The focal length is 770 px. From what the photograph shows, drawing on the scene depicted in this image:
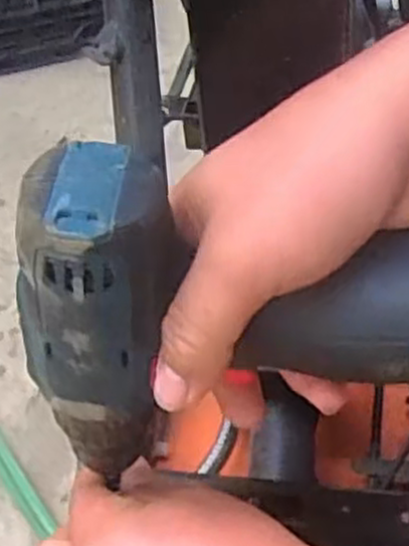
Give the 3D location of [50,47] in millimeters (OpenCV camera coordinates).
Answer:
(-237, -346, 1147)

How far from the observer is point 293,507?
1.379ft

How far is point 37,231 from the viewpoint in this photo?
237 mm

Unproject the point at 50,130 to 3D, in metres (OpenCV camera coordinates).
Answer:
(-0.217, -0.202, 1.068)

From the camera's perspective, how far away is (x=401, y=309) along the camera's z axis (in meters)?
0.256

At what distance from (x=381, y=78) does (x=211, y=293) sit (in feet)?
0.283

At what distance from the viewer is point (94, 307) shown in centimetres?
25.8

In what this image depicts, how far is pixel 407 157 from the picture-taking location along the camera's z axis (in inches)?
9.50

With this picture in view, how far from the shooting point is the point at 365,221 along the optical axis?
0.243m

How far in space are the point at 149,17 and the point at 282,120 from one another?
23.7 cm

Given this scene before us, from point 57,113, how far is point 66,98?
0.037m

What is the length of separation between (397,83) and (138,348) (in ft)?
0.417

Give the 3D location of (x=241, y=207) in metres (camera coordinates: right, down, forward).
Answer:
(0.012, -0.021, 0.238)

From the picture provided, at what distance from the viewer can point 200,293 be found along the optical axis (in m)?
0.250

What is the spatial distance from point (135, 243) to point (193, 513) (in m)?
0.143

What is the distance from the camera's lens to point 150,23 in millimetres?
454

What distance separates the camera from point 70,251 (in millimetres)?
236
